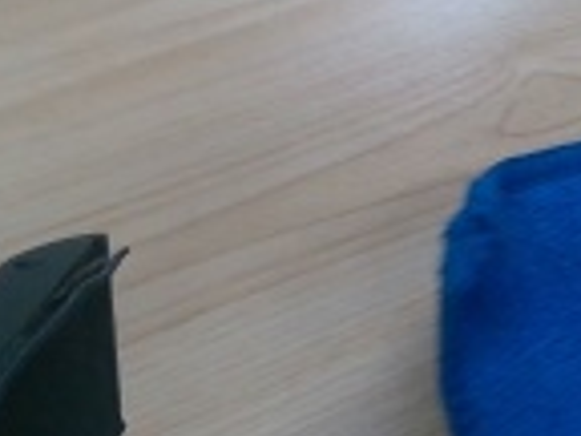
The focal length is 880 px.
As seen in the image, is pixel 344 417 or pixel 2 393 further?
pixel 344 417

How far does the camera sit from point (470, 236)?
0.159 meters

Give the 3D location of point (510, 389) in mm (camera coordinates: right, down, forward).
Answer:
(37, 29, 144)

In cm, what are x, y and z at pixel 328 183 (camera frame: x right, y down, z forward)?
(0.8, -0.7, 17.1)

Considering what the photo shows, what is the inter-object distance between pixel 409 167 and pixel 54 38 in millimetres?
85

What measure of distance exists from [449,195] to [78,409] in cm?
10.0

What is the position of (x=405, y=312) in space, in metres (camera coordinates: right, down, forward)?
(0.020, 0.017, 0.153)

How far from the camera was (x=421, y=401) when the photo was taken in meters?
0.143

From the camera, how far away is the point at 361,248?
16.2cm

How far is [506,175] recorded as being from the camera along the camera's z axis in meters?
0.169

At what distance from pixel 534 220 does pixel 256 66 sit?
68 millimetres

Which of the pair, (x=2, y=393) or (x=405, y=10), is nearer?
(x=2, y=393)

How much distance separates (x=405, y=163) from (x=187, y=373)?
2.37 inches

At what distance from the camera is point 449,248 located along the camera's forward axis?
0.158m

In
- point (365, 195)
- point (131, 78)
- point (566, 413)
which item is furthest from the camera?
point (131, 78)

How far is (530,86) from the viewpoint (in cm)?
18.5

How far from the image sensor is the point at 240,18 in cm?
19.9

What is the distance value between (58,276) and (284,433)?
0.064 metres

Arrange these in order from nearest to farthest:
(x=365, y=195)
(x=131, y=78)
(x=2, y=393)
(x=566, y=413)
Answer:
(x=2, y=393), (x=566, y=413), (x=365, y=195), (x=131, y=78)

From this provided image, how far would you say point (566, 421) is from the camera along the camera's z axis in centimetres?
14.0

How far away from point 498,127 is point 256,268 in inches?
2.34

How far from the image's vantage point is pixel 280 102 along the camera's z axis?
0.184m
